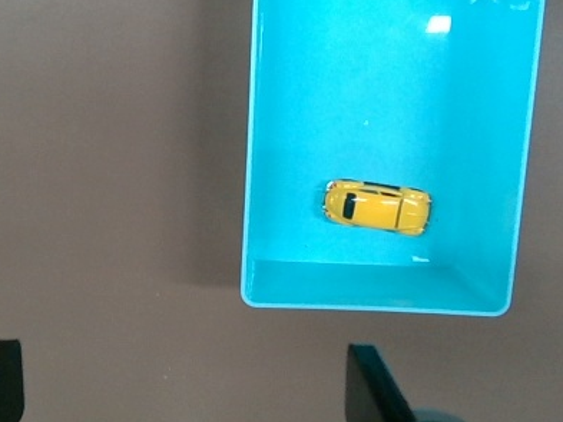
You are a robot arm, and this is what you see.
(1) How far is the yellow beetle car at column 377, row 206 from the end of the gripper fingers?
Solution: 41.5 cm.
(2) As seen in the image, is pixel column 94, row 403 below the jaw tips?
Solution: Yes.
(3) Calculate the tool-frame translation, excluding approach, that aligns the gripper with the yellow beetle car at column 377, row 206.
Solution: Right by 16.4 cm / down by 3.5 cm.
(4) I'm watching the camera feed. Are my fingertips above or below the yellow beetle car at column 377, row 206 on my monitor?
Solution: Below.
